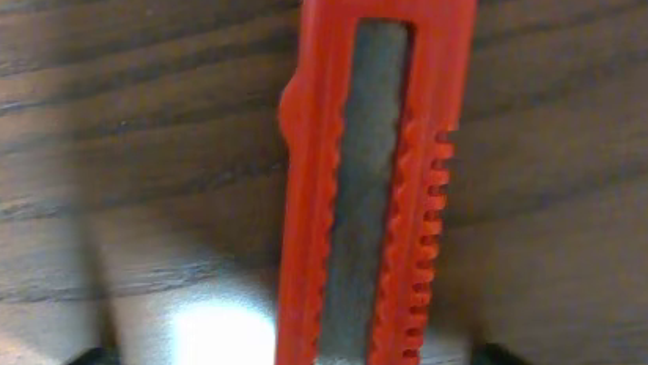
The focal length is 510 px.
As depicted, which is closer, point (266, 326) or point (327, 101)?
point (327, 101)

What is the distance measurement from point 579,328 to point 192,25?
88 mm

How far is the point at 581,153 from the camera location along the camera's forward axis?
88 millimetres

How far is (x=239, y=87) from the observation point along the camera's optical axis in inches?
3.27

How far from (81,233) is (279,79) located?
4.5 centimetres

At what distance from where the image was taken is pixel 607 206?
9.1 centimetres

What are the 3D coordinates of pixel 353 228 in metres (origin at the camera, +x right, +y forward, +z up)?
(0.005, 0.085, -0.008)

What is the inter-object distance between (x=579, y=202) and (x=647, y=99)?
0.019 m

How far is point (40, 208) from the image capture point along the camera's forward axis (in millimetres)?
87

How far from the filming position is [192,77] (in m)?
0.082

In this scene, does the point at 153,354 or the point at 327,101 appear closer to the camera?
the point at 327,101

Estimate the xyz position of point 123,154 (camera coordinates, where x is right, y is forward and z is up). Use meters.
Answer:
(-0.034, 0.085, 0.005)

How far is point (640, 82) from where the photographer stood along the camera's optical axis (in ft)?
0.282

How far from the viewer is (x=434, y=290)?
9.4cm

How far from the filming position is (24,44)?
0.080 meters

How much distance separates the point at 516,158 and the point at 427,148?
2.1 centimetres

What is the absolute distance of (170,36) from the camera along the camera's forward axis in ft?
0.265

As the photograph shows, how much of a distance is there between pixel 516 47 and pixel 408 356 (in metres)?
0.053

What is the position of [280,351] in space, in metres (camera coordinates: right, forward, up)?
(-0.007, 0.082, -0.028)

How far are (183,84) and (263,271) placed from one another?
0.116 feet
